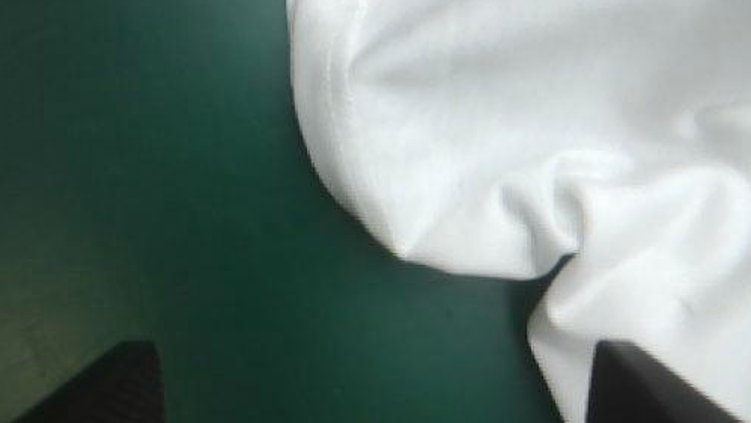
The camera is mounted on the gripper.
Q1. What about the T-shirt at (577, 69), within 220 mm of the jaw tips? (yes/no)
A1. yes

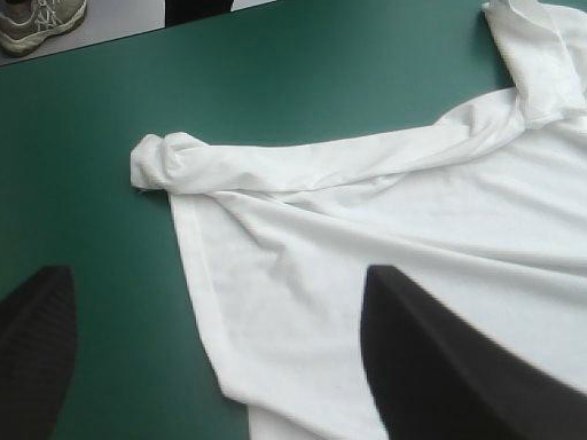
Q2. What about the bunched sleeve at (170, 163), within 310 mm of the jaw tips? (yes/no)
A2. no

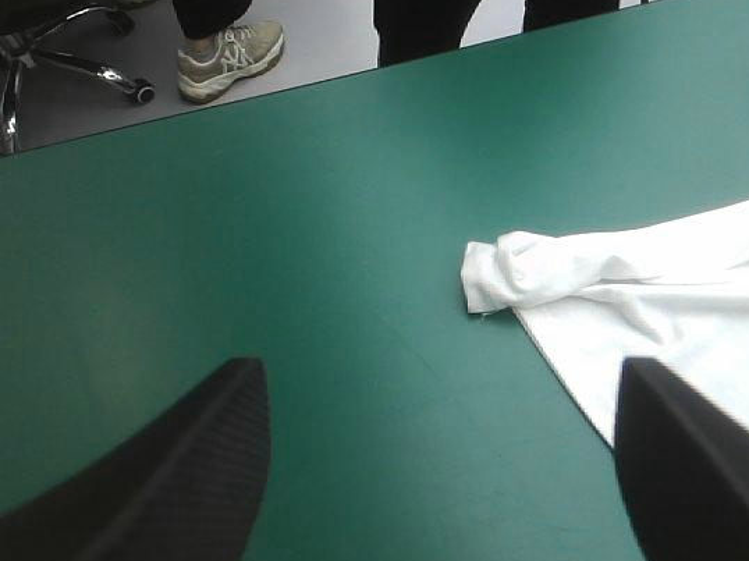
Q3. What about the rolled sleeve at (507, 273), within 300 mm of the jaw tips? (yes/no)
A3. no

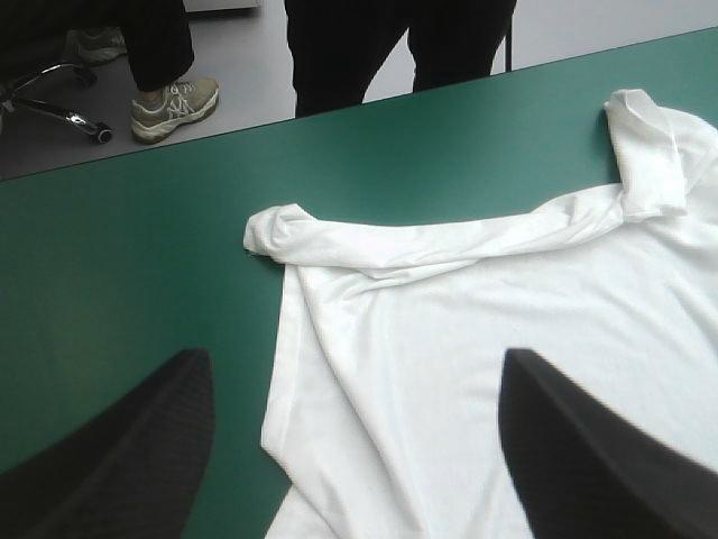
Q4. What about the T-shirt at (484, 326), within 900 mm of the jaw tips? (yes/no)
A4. yes

